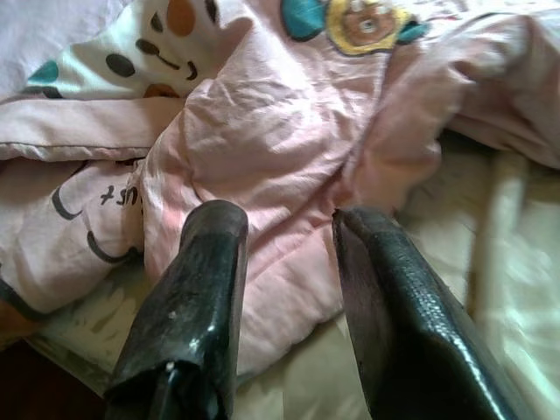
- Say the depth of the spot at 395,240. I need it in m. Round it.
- Around 0.07 m
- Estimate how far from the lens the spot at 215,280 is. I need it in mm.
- Around 61 mm
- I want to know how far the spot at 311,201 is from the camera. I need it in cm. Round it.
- Around 25 cm
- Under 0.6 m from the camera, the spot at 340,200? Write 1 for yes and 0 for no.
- 1
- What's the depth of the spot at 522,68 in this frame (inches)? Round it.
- Around 9 in
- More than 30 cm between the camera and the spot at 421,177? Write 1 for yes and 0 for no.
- 0
